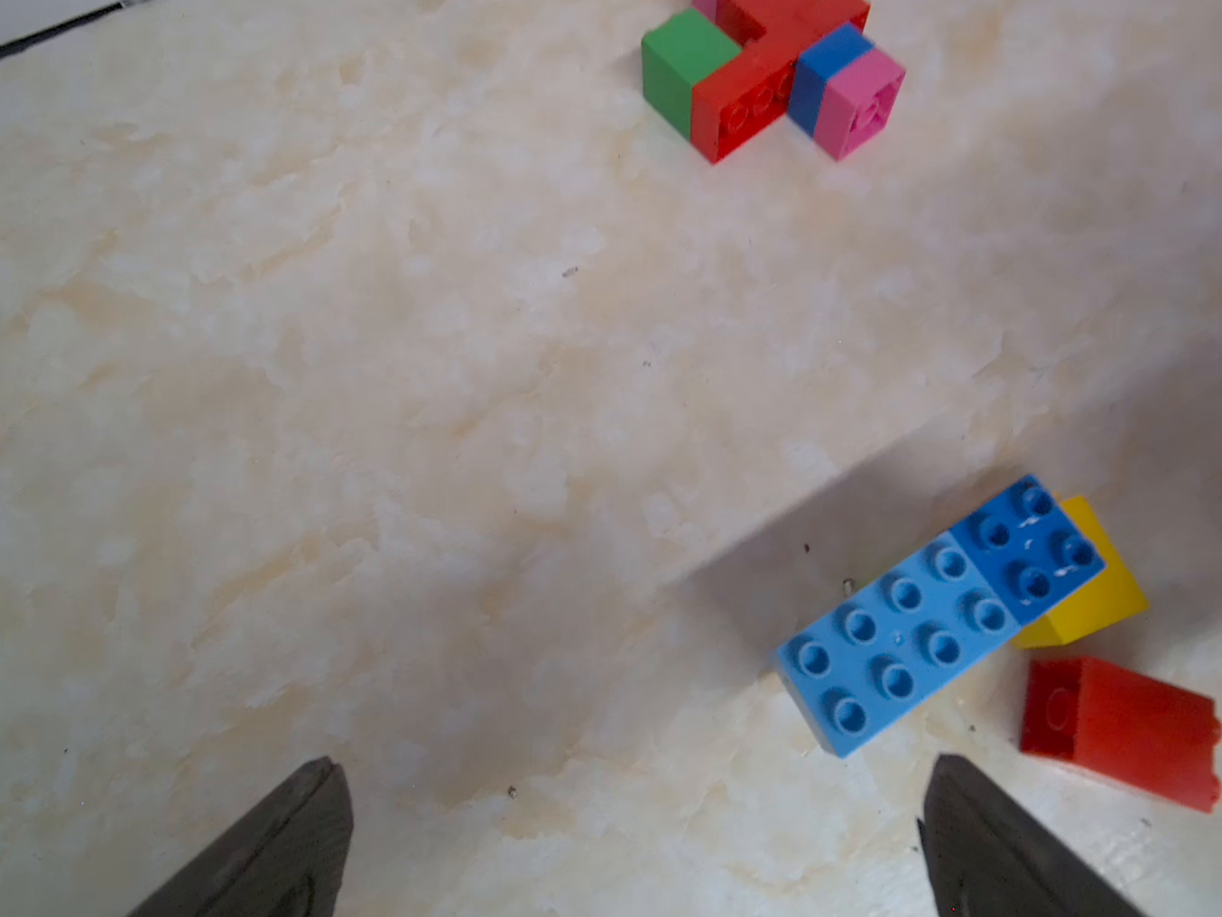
> Tap the blue lego brick @ column 916, row 629 on its right side, camera view. Does the blue lego brick @ column 916, row 629 end up closer or farther, relative to the yellow brick @ column 1108, row 599?
farther
> Which of the yellow brick @ column 1108, row 599 or the blue lego brick @ column 916, row 629 does not have the other one to its left, from the camera's view?
the blue lego brick
